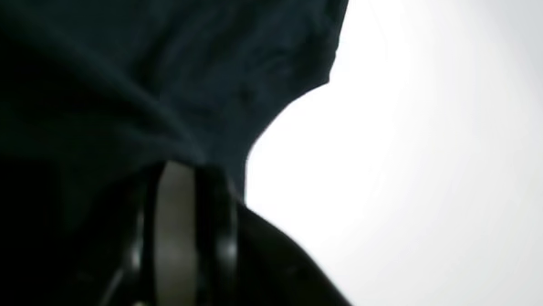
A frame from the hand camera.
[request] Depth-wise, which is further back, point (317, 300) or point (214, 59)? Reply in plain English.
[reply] Of the two, point (317, 300) and point (214, 59), the farther is point (214, 59).
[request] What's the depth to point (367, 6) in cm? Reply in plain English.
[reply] The distance between the lens and point (367, 6) is 35.0 centimetres.
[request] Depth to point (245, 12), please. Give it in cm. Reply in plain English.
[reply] The range from the camera to point (245, 12) is 26.6 centimetres.
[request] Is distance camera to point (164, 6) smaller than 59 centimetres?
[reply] yes
